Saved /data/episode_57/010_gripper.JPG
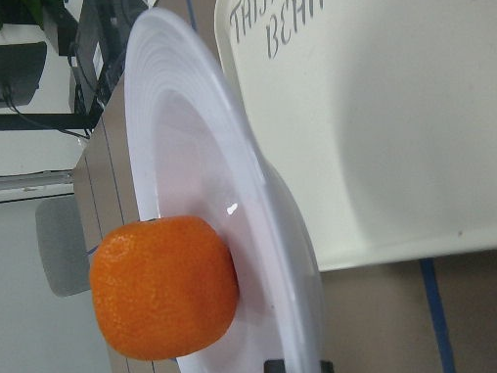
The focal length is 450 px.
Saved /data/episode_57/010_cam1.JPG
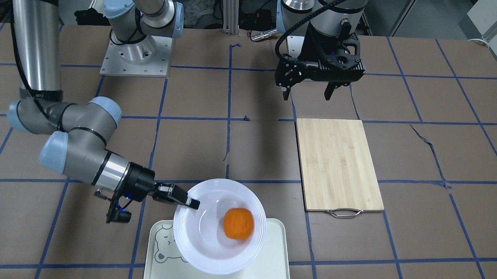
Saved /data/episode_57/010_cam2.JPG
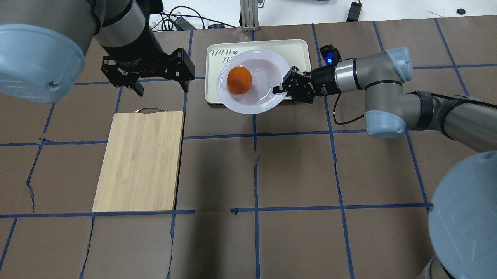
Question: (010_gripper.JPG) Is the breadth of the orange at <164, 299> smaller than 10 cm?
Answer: Yes.

